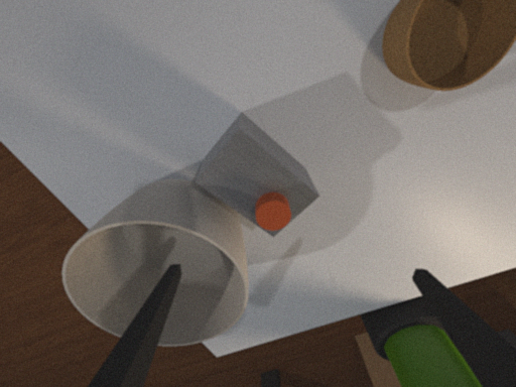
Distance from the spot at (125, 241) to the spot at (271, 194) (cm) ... 15.4cm
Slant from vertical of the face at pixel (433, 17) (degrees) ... 90°
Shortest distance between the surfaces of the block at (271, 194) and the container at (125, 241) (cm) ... 1.4cm
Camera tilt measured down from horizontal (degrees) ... 61°
